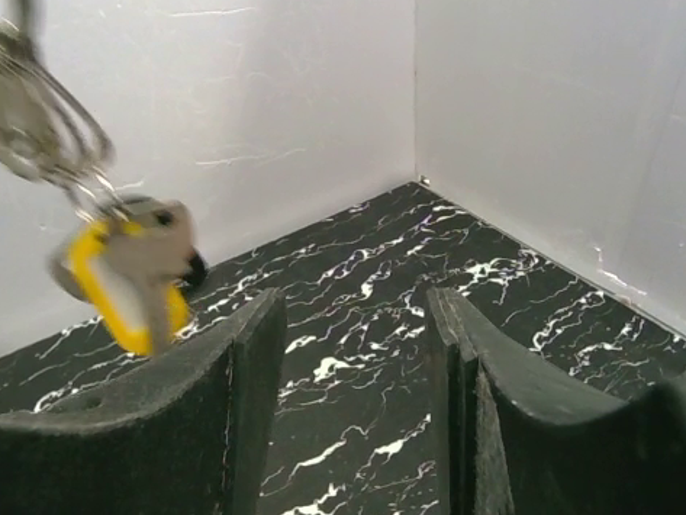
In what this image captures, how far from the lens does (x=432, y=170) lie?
3.121 ft

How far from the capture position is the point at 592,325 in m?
0.67

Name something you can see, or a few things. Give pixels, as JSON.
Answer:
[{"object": "brass-yellow key", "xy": [125, 269]}]

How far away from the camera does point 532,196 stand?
79.4 cm

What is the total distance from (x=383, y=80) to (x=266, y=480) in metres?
0.59

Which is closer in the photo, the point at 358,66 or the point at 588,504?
the point at 588,504

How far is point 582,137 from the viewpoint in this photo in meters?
0.69

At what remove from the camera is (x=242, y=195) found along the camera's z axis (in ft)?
2.71

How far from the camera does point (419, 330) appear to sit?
2.242 feet

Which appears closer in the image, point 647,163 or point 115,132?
point 647,163

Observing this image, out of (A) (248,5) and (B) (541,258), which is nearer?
(A) (248,5)

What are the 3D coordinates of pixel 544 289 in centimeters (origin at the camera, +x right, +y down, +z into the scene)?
(26.2, 4.1, 72.5)

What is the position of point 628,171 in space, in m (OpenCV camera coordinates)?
(0.344, -0.103, 0.657)

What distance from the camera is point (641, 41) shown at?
58.7 centimetres

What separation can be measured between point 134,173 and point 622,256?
625mm

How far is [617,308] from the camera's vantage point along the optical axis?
0.69 metres

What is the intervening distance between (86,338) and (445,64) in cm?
61.4

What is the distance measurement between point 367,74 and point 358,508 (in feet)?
1.96
